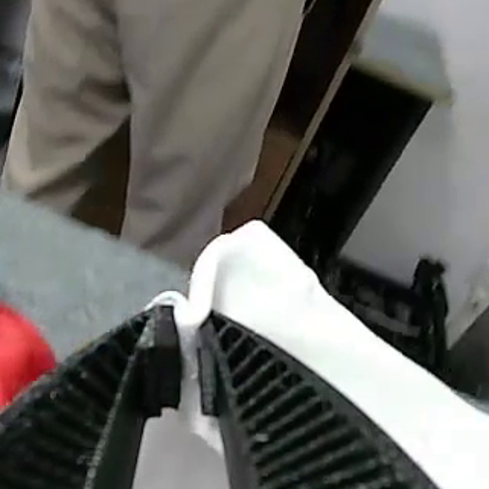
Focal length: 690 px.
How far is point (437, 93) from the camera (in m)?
1.189
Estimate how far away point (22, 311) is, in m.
0.585
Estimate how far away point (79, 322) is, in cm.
59.3
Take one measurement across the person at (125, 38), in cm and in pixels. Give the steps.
Physical span: about 31.5 cm
Edges: (28, 27), (290, 57)
Span in the image = sqrt((290 - 28)^2 + (57 - 27)^2) = 264 px
